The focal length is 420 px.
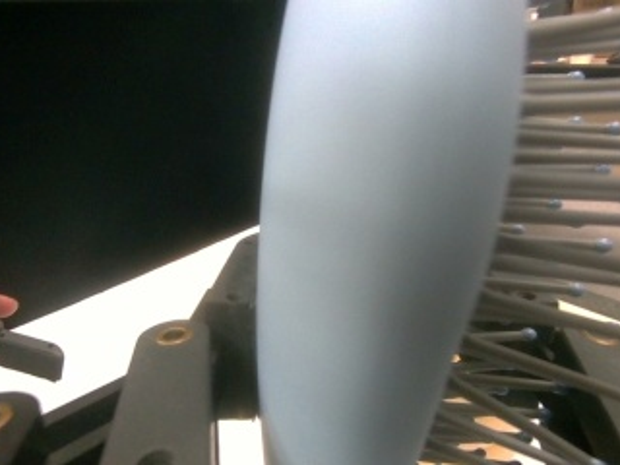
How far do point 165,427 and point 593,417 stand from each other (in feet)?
0.195

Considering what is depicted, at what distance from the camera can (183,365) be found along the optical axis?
0.067m

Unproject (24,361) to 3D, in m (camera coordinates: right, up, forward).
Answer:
(-0.181, -0.082, 0.271)

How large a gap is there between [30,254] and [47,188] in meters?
0.113

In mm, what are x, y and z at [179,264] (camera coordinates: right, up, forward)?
(-170, -42, 557)

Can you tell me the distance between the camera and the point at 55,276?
29.40 inches

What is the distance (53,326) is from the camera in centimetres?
45.5

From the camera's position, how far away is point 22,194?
68.4 cm

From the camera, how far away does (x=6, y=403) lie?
6.1 cm

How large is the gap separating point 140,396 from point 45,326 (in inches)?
18.82

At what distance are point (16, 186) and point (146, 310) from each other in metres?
0.387

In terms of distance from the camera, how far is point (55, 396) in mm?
363

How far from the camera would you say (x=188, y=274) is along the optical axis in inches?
20.90

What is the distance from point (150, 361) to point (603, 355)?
7.3cm

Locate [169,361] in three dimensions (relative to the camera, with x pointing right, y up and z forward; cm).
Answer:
(-2.3, -2.1, 6.9)

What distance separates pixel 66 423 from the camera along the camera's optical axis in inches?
2.54

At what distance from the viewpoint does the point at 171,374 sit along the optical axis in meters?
0.065
